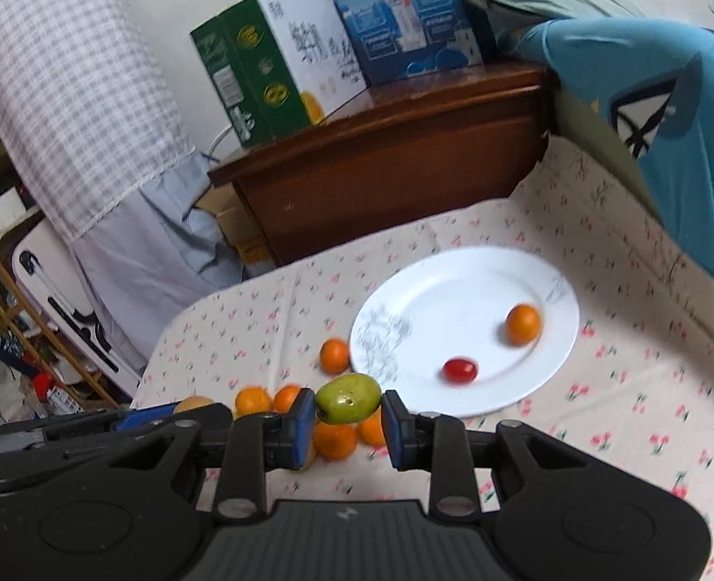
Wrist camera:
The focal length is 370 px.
In terms of depth, which comes first from the camera: the point at [381, 494] or the point at [526, 238]?
point at [381, 494]
Is it the case that the point at [171, 521] is closer to the camera than the point at [269, 232]? Return a boolean.
True
Is the point at [249, 34] less than 70 cm out from the lens? Return a boolean.
True
